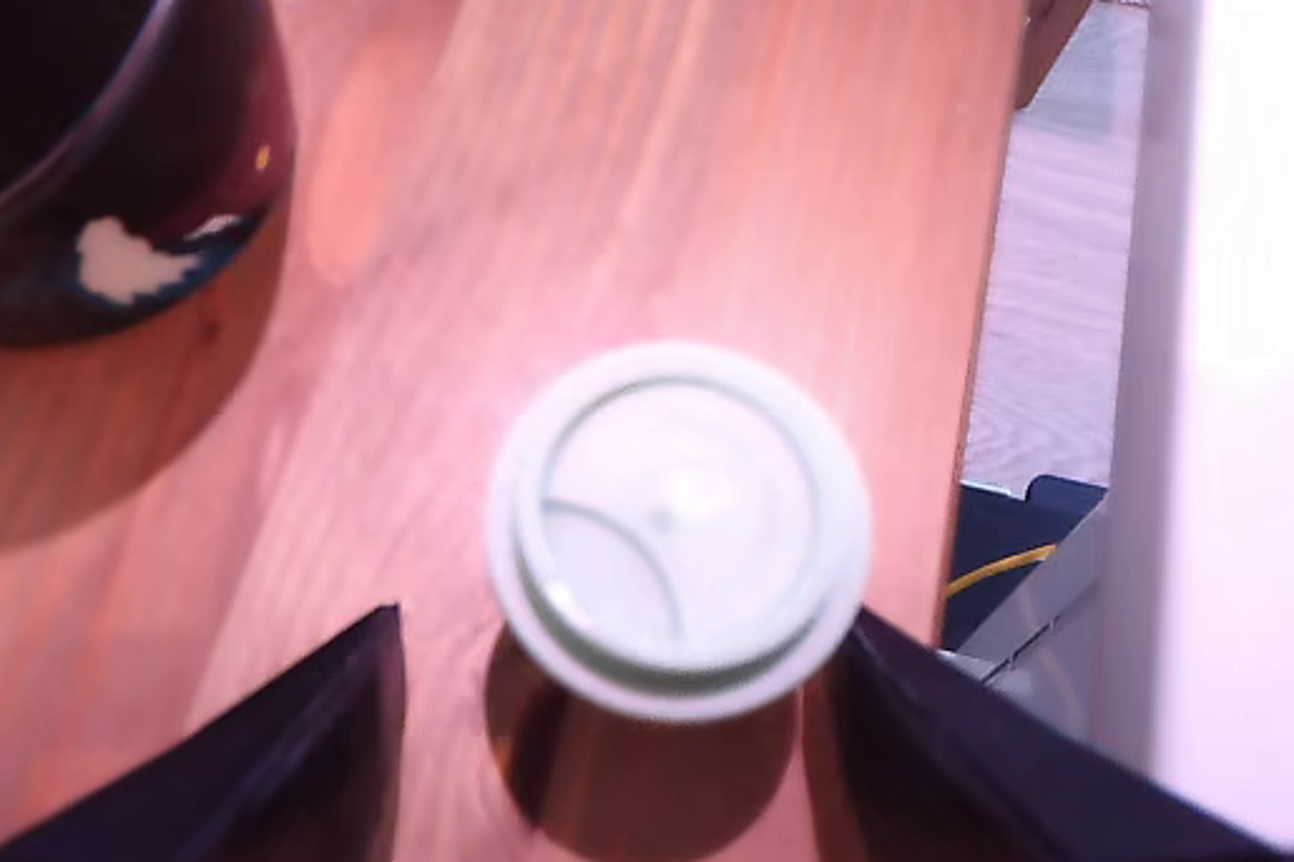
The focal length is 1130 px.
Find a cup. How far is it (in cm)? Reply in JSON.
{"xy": [682, 523], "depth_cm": 10.4}
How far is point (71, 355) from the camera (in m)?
0.156
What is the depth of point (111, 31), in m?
0.112
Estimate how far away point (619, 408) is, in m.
0.109
